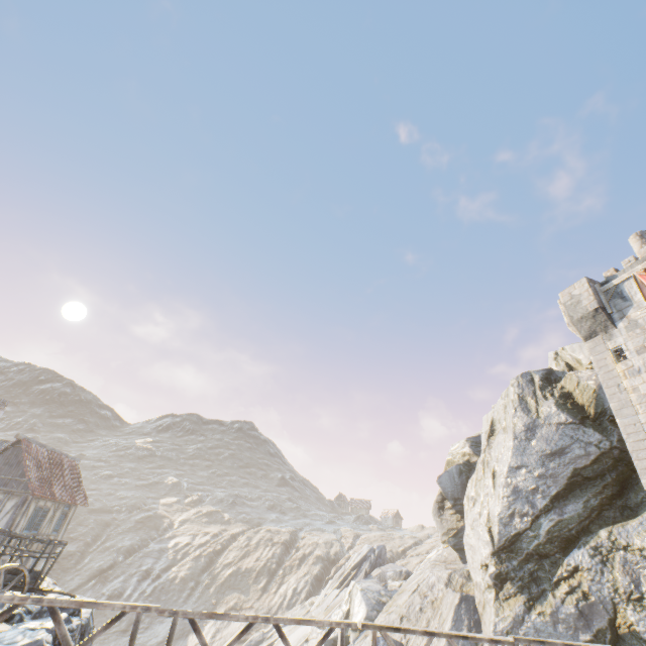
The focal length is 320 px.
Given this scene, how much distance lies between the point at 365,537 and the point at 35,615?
2329 inches

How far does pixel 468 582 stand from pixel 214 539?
45.0m

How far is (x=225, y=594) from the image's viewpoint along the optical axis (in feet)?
129

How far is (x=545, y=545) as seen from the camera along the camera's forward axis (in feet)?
49.0

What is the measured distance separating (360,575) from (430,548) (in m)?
22.5

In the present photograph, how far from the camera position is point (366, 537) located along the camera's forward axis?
56.4 metres

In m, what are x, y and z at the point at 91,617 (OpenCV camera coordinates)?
(-6.37, 8.08, 8.88)

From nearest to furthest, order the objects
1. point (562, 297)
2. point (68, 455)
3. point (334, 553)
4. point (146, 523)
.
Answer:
point (562, 297) < point (68, 455) < point (334, 553) < point (146, 523)

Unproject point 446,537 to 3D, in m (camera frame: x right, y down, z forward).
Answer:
(10.20, 17.70, 26.66)

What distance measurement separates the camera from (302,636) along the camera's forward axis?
27094mm

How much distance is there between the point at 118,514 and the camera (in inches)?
2142

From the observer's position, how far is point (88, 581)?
1484 inches

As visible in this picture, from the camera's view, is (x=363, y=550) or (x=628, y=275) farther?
(x=363, y=550)

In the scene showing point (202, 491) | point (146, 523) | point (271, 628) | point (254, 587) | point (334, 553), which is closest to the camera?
point (271, 628)

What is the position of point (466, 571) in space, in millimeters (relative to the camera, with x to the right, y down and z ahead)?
(9539, 16502, 21422)

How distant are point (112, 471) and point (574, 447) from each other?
3418 inches

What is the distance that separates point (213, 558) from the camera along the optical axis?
4622cm

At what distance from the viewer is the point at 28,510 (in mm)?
19438

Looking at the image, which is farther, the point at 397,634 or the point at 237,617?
the point at 397,634

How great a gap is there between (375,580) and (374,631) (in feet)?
97.4

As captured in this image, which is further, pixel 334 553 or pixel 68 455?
pixel 334 553

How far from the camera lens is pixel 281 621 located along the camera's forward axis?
4840 mm

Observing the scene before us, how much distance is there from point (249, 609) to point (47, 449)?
29.6 meters
